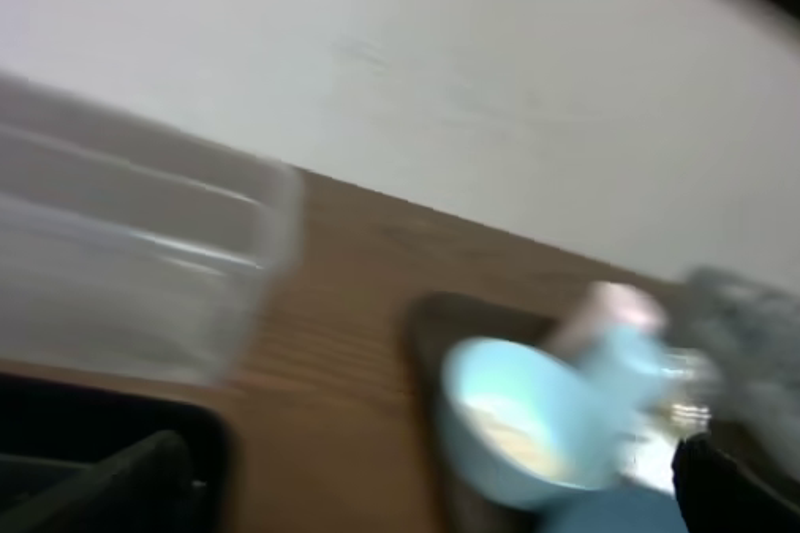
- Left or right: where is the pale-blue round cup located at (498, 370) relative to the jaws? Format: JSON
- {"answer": "right"}
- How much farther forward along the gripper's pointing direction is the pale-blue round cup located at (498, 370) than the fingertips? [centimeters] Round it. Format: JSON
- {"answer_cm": 24}
